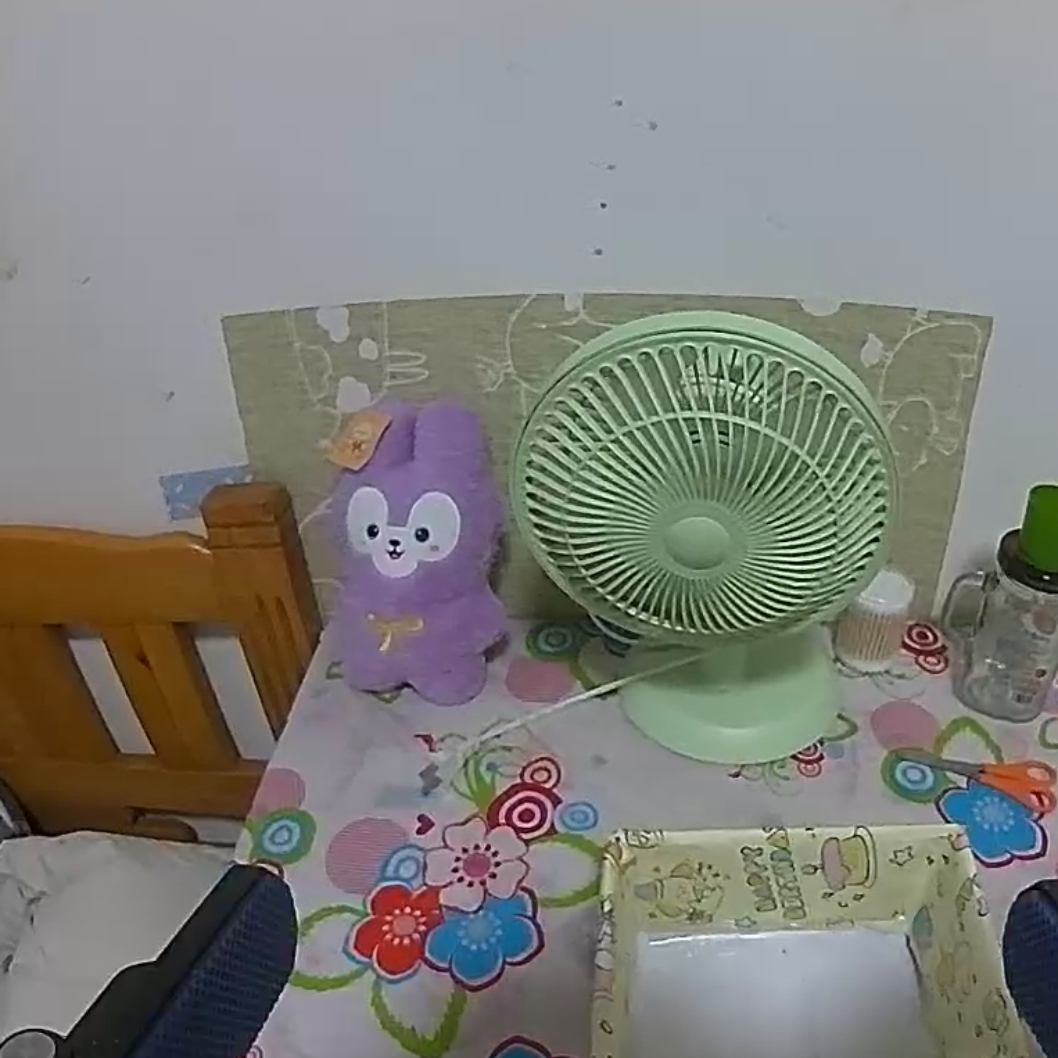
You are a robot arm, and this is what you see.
- Would a block dropped immediately to the image-right of the green round lid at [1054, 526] crowd the space between the green round lid and the green desk fan?
- No
- Sliding the green desk fan straight sideways out of the frame, which way is the longer trip, left or right?
- Left
- If a curtain were drawn across the photo starting from the right edge, would the green round lid be hidden before the centre is?
- Yes
